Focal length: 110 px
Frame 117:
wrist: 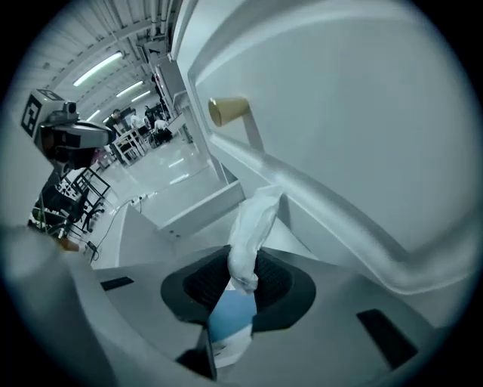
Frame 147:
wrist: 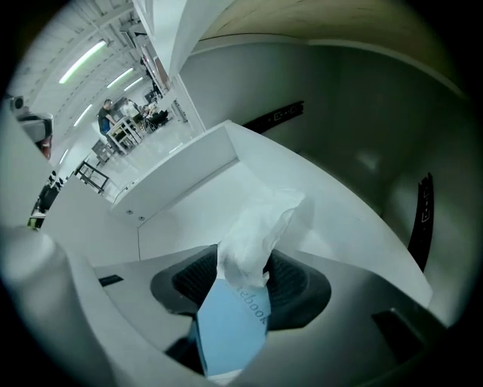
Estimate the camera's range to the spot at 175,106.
1161 millimeters
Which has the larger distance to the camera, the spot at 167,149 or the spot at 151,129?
The spot at 151,129
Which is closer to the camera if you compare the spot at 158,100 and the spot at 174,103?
The spot at 158,100
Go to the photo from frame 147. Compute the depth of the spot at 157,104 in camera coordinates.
918 millimeters
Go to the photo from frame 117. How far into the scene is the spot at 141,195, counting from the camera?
1164 millimeters
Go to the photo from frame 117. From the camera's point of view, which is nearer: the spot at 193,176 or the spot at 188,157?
The spot at 193,176
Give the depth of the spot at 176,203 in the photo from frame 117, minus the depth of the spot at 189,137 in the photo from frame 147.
-273 millimeters
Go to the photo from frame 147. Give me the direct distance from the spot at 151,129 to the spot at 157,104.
1773 millimeters
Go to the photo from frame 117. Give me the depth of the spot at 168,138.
2538 millimeters
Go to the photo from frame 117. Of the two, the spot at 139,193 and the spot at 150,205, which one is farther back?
The spot at 139,193
